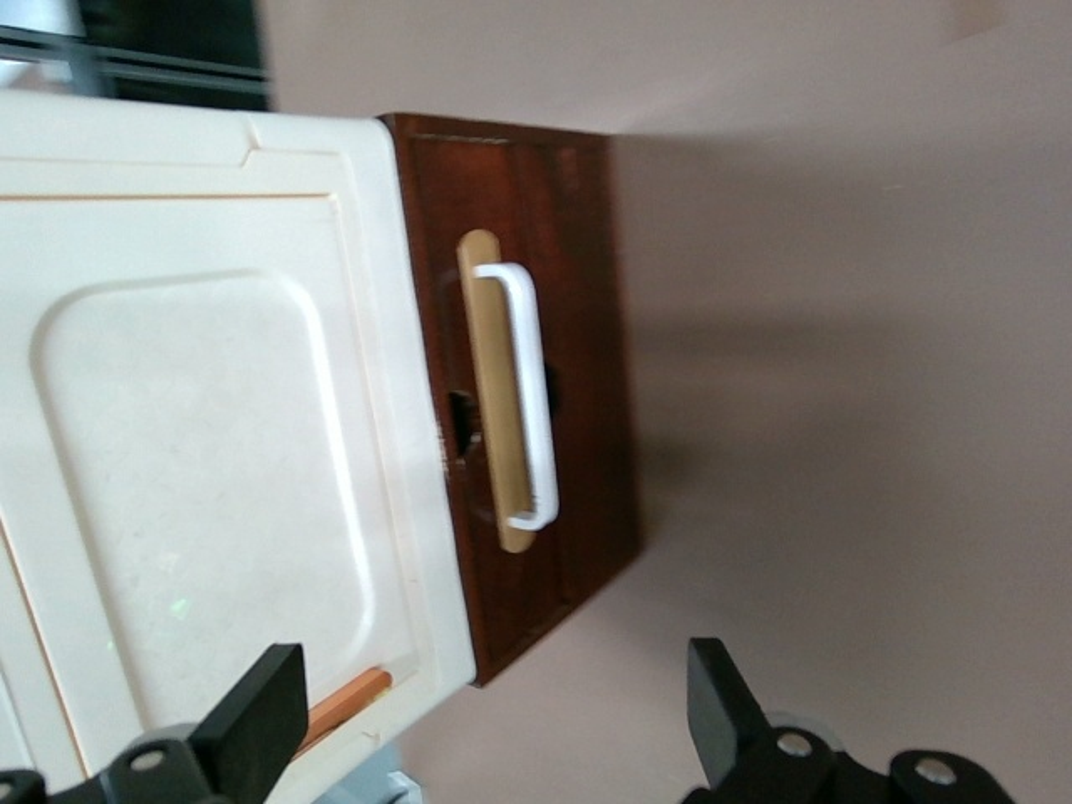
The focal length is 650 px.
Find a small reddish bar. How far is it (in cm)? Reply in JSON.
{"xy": [342, 702], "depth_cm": 33.8}
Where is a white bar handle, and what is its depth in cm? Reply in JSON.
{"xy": [528, 394], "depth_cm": 39.5}
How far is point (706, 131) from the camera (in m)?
0.437
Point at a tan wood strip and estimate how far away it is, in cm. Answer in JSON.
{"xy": [489, 394], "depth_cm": 40.7}
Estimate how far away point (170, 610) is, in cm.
27.4
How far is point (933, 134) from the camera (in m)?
0.360
